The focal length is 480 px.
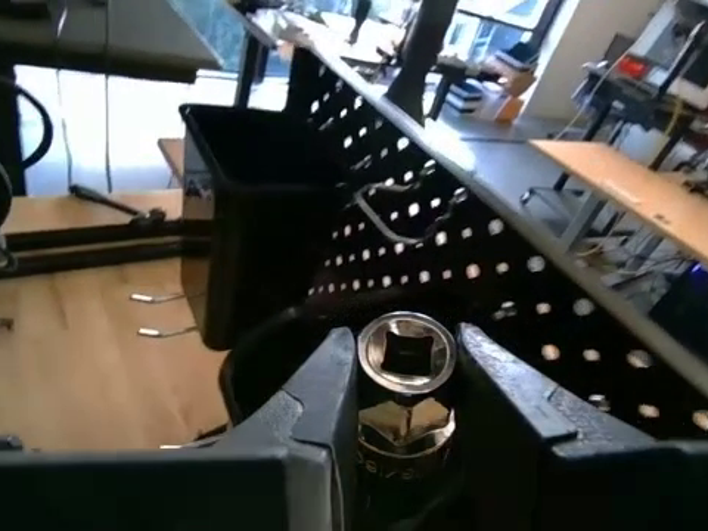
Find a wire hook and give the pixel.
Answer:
(384,226)

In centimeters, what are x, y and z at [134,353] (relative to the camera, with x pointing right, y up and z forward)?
(-27.2, -10.9, 59.5)

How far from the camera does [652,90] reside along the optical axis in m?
2.70

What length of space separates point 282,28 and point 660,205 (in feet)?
6.08

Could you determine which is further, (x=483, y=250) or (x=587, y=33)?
(x=587, y=33)

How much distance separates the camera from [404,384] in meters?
0.10

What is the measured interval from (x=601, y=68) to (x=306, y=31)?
205.9cm

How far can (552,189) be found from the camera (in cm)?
355.2

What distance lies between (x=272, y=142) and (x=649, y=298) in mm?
3020

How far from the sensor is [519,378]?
7.7 centimetres

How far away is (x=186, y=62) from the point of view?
0.91 metres

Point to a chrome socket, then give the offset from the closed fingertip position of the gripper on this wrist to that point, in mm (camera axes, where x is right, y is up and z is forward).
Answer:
(396, 387), offset (-4, -5, -15)

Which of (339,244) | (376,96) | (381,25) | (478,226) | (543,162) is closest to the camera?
(478,226)

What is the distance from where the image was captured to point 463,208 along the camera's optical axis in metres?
0.21

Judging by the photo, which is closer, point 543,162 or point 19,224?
point 19,224

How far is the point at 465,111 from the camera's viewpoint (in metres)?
3.79

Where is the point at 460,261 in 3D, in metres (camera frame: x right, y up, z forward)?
(0.050, 0.002, 0.222)

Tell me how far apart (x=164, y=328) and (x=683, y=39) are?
310.6 cm

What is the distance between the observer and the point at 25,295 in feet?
2.02
